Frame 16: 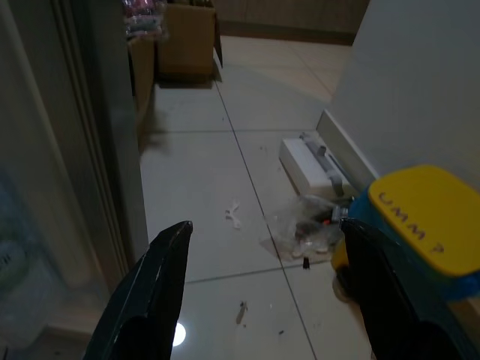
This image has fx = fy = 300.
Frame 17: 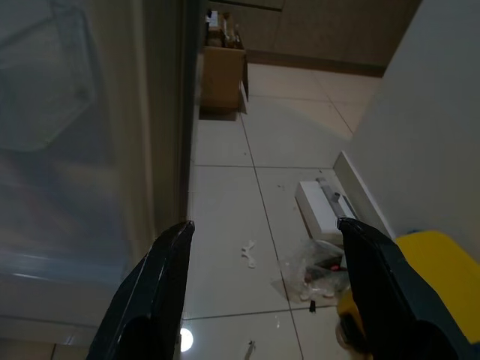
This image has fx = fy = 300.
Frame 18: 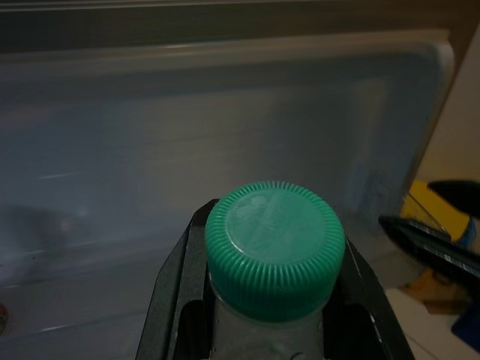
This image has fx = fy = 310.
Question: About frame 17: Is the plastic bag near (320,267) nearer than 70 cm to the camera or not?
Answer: no

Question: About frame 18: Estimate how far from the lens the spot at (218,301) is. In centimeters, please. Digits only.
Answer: 7.0

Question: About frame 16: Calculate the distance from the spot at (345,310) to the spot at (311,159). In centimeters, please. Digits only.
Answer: 47.3

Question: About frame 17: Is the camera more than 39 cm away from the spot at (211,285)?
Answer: yes

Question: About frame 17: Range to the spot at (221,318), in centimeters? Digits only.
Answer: 85.3

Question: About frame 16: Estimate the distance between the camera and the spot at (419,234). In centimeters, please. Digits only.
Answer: 57.9

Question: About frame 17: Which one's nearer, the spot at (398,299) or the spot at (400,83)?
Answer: spot at (398,299)

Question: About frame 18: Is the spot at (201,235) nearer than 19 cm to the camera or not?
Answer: yes

